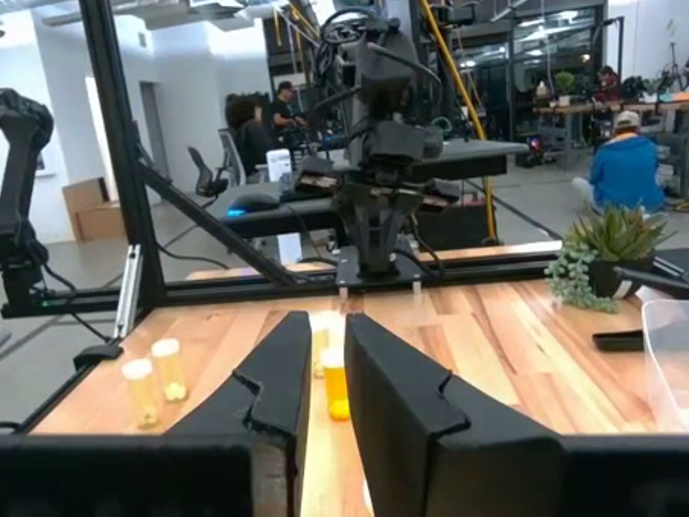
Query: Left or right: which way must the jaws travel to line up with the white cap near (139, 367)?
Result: Left
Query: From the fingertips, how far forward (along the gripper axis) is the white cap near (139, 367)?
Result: Roughly 30.4cm
